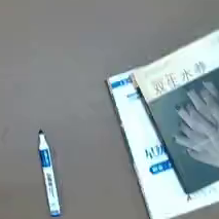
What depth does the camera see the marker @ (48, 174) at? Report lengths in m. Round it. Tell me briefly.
Close to 0.61 metres.
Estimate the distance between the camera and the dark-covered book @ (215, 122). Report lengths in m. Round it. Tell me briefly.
Looks like 0.65 metres.
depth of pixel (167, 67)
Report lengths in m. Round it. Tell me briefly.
It's 0.64 metres away.
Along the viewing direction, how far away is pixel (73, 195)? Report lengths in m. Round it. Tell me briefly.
Approximately 0.62 metres.
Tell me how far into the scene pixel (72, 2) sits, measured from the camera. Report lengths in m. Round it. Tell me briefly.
About 0.64 metres.
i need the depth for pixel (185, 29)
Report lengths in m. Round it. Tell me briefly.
Approximately 0.67 metres.
